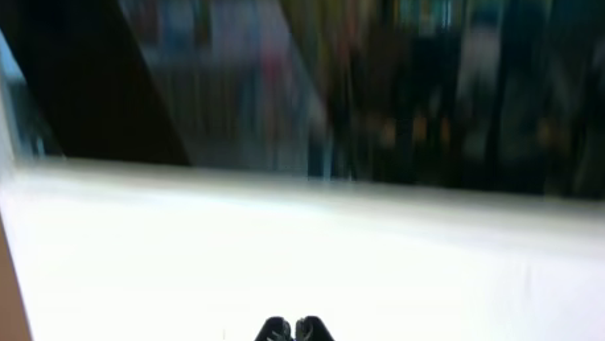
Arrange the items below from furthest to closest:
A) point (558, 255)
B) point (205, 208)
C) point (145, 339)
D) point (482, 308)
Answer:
point (145, 339) > point (205, 208) > point (482, 308) > point (558, 255)

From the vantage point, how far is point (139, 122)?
569 millimetres

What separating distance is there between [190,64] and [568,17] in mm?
406

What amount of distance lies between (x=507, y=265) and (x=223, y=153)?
35.8 cm

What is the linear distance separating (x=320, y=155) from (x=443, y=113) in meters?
0.148

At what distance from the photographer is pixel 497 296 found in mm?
475

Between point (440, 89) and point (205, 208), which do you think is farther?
point (205, 208)

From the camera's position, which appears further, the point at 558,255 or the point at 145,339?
the point at 145,339

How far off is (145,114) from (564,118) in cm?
49.0

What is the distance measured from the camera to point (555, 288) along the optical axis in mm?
456

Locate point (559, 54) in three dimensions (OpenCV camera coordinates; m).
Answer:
(0.253, -0.114, 0.428)

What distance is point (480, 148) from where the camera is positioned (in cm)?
47.4

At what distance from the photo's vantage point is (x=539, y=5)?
1.376 feet

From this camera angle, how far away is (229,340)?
0.591 meters

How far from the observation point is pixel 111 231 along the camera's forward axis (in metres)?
0.589

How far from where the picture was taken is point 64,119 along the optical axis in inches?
23.54

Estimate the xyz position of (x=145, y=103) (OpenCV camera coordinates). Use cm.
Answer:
(-20.4, -8.7, 55.8)

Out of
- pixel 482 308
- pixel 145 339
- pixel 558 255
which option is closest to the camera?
pixel 558 255

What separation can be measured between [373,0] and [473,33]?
10.8 cm

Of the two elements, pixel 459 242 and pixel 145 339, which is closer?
pixel 459 242

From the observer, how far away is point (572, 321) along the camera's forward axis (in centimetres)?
46.1

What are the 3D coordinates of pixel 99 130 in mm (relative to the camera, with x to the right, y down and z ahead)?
(-281, -55, 589)

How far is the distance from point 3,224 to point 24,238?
0.037m
